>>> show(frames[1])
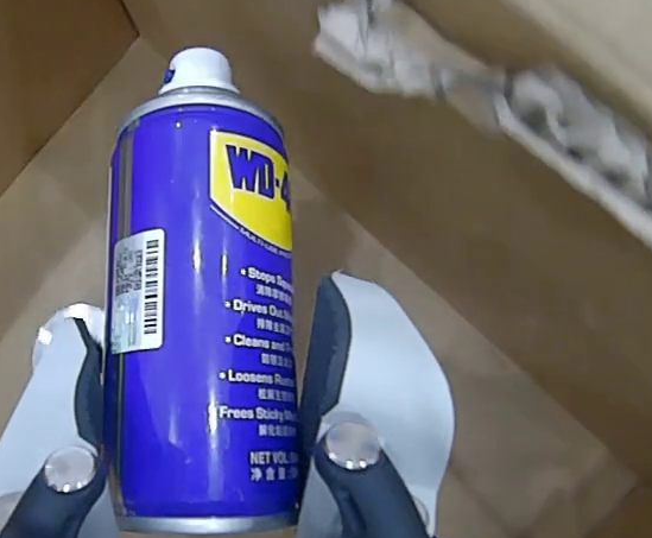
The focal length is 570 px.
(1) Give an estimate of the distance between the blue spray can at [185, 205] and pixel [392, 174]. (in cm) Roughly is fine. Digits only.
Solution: 8
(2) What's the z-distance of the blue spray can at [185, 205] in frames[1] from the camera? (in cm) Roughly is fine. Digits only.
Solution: 11
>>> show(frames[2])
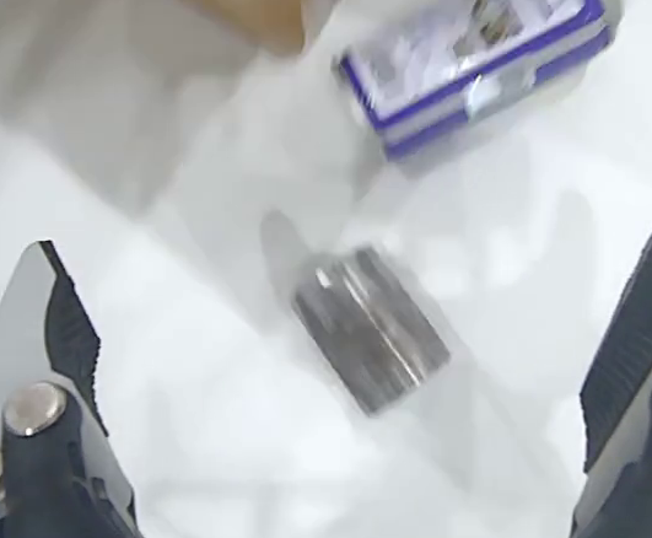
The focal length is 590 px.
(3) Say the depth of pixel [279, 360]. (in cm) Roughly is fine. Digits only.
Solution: 25
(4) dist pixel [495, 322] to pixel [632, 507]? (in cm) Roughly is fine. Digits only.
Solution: 17
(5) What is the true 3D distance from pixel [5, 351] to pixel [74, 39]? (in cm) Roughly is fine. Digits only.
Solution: 23
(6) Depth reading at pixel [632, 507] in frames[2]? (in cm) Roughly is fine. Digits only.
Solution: 7
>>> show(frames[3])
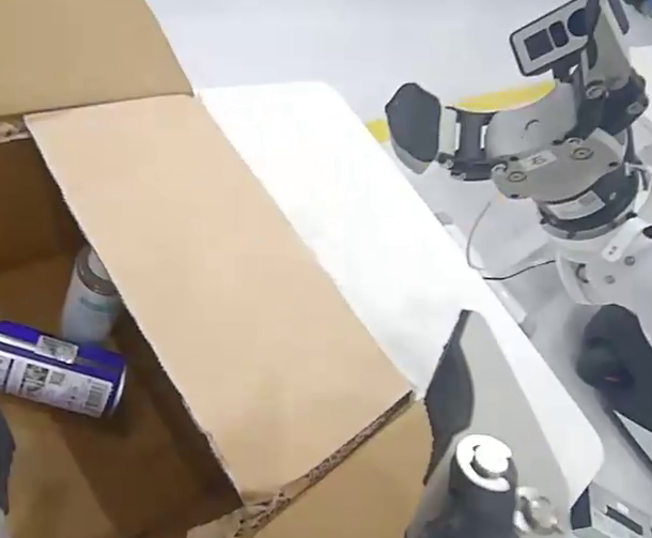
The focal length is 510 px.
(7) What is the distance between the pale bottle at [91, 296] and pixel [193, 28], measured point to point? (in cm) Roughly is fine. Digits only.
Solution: 185
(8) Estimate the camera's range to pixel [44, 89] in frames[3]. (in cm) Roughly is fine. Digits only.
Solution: 26
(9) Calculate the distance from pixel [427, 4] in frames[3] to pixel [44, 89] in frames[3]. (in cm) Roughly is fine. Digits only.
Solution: 334
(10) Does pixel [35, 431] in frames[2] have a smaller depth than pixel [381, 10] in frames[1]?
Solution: yes
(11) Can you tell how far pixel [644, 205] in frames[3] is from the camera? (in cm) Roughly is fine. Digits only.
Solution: 39
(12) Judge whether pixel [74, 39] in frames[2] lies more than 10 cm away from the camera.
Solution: yes
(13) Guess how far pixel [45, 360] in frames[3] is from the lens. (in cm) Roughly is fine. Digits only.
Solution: 28
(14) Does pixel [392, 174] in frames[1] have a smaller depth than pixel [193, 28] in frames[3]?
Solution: yes
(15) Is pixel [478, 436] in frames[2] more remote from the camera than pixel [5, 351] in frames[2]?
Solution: yes
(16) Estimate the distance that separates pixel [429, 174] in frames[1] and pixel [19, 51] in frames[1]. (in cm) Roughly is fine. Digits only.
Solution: 16
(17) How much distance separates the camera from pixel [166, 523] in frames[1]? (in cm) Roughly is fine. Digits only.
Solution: 9
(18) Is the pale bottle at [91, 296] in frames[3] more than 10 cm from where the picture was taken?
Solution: yes
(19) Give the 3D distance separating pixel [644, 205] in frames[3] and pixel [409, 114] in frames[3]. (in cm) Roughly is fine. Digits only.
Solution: 17
